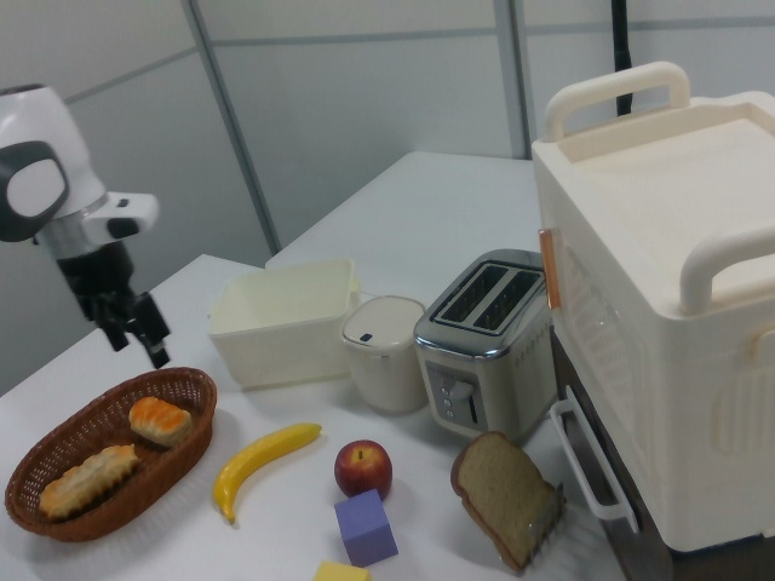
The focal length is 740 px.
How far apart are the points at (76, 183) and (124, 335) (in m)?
0.24
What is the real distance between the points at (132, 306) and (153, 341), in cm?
5.0
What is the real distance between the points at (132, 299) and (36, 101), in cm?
23.5
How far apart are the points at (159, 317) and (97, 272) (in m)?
0.09
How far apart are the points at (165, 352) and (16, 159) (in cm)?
29.1
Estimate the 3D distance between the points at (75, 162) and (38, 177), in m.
0.07
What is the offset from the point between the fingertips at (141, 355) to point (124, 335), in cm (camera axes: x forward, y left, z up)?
2.5, 3.1, 2.3
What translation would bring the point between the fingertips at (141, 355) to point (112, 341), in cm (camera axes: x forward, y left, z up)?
1.3, 4.2, 1.6
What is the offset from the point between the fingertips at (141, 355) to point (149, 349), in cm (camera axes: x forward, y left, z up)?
-5.0, -2.7, 1.2
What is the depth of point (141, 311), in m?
0.84
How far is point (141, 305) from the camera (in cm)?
84.2
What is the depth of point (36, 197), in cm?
71.5
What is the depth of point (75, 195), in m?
0.79
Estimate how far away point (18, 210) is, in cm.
69.7
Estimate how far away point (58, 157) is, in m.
0.76
